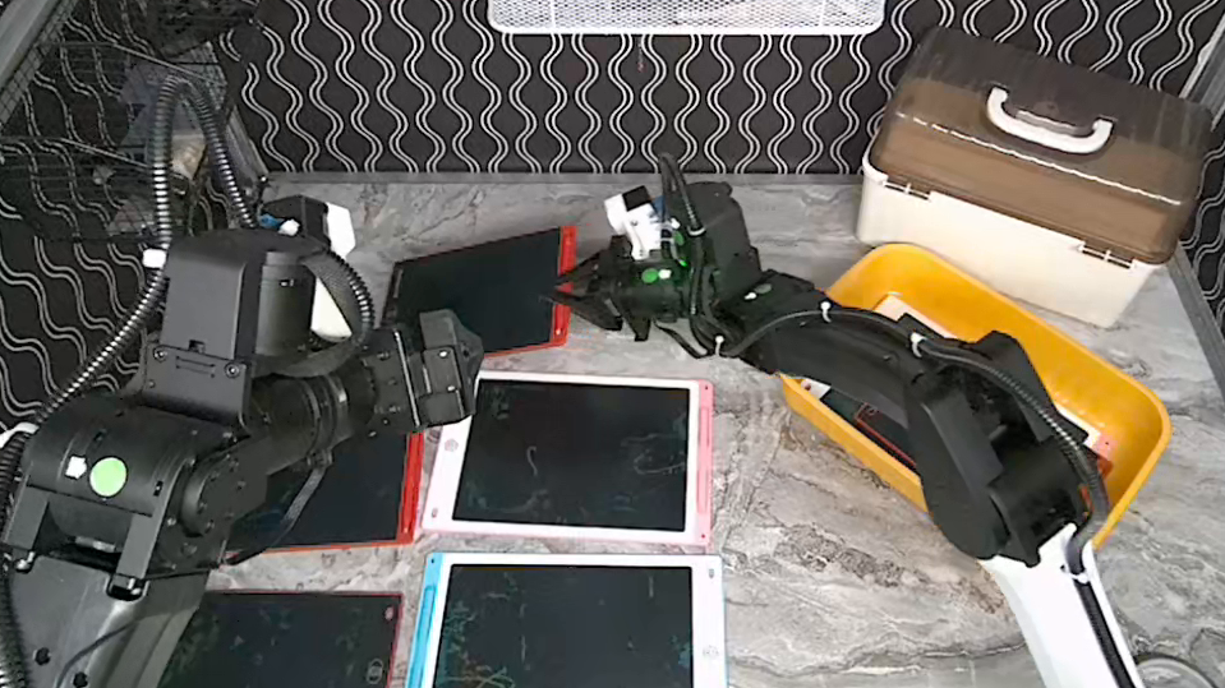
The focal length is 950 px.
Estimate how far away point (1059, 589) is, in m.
0.633
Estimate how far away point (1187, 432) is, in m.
0.998
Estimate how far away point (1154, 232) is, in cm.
97.0
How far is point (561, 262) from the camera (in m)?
0.955
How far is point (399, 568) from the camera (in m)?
0.906
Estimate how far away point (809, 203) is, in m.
1.208
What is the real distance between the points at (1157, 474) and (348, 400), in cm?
75.5
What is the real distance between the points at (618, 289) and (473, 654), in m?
0.353
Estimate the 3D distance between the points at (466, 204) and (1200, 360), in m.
0.871
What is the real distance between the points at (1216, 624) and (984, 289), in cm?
38.1
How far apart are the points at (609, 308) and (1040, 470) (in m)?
0.404
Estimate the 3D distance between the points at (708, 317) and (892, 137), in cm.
35.4
